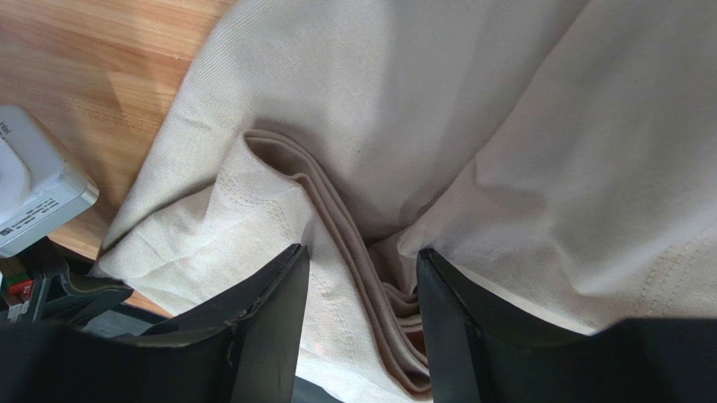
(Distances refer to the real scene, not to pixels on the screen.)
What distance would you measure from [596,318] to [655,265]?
2.7 cm

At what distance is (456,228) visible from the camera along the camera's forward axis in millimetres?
140

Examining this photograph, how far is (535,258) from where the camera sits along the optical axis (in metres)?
0.14

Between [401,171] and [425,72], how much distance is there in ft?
0.13

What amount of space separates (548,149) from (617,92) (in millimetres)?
23

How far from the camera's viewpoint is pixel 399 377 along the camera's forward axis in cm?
16.1

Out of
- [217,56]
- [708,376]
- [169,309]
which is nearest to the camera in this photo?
[708,376]

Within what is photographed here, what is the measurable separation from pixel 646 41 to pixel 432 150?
0.07 meters

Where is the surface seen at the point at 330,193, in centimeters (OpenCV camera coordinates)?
(-1.0, -0.3, 15.1)

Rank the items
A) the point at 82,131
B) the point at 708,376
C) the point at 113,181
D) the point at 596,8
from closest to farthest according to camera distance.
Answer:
the point at 708,376, the point at 596,8, the point at 82,131, the point at 113,181

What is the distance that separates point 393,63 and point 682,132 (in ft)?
0.26

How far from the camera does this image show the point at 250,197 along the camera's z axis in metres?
0.15

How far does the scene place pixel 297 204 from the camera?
0.14 m

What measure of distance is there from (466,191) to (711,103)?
67 millimetres

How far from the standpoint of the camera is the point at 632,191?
0.370 feet

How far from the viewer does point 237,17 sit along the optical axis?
0.380 feet

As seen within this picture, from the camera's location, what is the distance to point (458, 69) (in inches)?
4.54

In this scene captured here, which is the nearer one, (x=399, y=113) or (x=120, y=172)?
(x=399, y=113)

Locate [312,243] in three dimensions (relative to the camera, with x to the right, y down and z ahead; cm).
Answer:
(-1.7, 1.6, 15.0)

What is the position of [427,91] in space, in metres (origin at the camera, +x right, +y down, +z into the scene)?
(0.021, -0.034, 0.122)

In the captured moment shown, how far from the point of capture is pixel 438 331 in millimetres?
99

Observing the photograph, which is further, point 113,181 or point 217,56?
point 113,181
